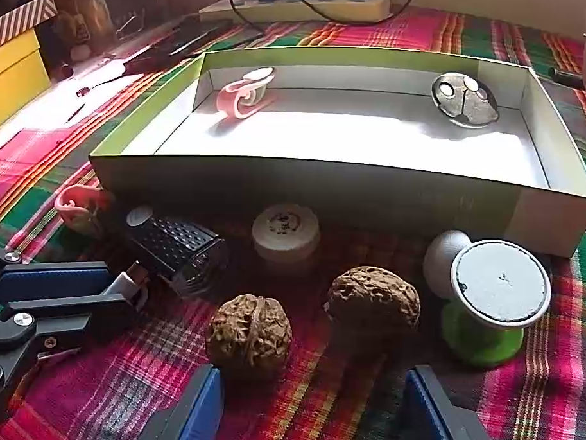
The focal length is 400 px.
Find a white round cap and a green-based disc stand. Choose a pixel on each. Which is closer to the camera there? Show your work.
White round cap: at (285, 230), depth ≈ 15.4 cm
Green-based disc stand: at (499, 294), depth ≈ 11.1 cm
Compare the depths: 11.1 < 15.4
Closer: green-based disc stand
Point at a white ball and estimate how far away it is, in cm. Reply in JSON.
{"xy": [445, 252], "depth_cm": 13.3}
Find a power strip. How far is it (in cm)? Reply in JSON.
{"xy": [301, 12], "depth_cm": 41.8}
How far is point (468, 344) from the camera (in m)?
0.128
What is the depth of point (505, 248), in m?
0.122
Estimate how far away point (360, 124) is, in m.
0.232
